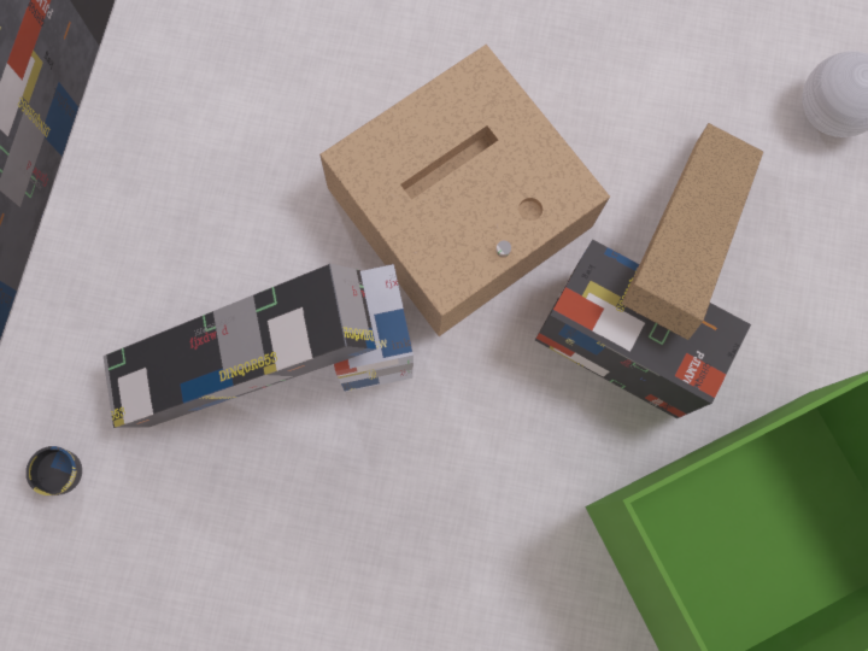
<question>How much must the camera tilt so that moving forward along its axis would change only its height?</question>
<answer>13°</answer>
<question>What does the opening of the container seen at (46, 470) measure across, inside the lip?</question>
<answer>0.027 m</answer>
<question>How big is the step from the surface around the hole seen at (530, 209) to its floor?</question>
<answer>0.006 m</answer>
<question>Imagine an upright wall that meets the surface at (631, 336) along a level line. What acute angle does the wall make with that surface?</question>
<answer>90°</answer>
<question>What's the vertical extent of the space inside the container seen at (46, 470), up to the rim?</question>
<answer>0.012 m</answer>
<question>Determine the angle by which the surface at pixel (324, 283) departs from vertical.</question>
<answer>58°</answer>
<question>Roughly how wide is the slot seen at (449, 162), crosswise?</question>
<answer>0.012 m</answer>
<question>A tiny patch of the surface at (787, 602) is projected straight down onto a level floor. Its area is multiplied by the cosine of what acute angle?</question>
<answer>0°</answer>
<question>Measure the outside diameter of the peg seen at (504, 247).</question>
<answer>0.009 m</answer>
